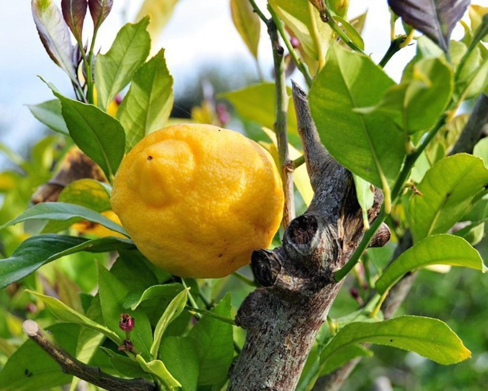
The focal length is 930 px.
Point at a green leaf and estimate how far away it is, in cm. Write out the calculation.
Pixel: (351, 127)
Edge pixels: (330, 48), (385, 191)
Size in the image = √((385 − 330)² + (191 − 48)²) = 153 px
Physical size ≈ 6.8 cm
Depth = focal length × physical size / size in the image = 930 × 6.8 / 153 = 41.3 cm
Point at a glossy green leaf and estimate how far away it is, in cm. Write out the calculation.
Pixel: (403, 338)
Edge pixels: (336, 335), (462, 343)
Size in the image = √((462 − 336)² + (343 − 335)²) = 126 px
Physical size ≈ 6.6 cm
Depth = focal length × physical size / size in the image = 930 × 6.6 / 126 = 48.7 cm
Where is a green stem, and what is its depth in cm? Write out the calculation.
Pixel: (393, 199)
Edge pixels: (338, 281), (449, 105)
Size in the image = √((449 − 338)² + (281 − 105)²) = 208 px
Physical size ≈ 9.4 cm
Depth = focal length × physical size / size in the image = 930 × 9.4 / 208 = 42.0 cm
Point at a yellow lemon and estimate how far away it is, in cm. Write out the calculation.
Pixel: (198, 199)
Edge pixels: (113, 185), (282, 212)
Size in the image = √((282 − 113)² + (212 − 185)²) = 171 px
Physical size ≈ 8.6 cm
Depth = focal length × physical size / size in the image = 930 × 8.6 / 171 = 46.8 cm
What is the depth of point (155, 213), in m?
0.463
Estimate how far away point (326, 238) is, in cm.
44.9
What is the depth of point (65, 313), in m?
0.456
